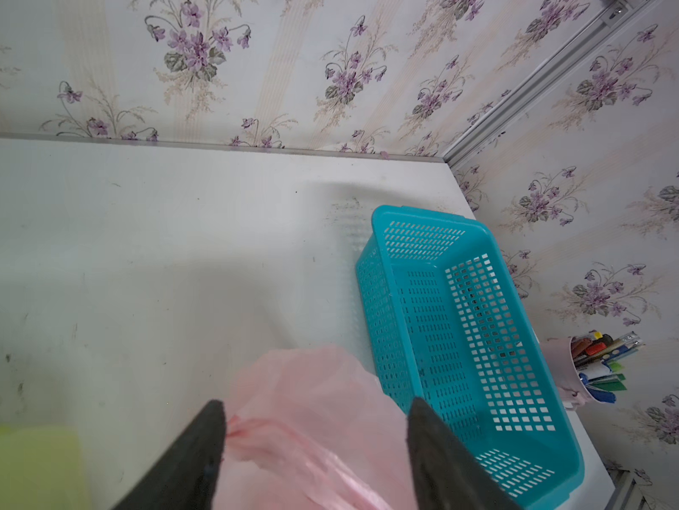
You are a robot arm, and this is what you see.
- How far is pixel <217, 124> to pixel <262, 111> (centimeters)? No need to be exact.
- 7 cm
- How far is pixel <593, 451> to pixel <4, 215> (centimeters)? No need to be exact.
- 97 cm
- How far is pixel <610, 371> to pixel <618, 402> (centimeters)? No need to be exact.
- 24 cm
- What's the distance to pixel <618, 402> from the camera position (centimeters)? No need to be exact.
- 64 cm
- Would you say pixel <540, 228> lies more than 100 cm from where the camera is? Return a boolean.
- False
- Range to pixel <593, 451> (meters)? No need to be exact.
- 0.60 m
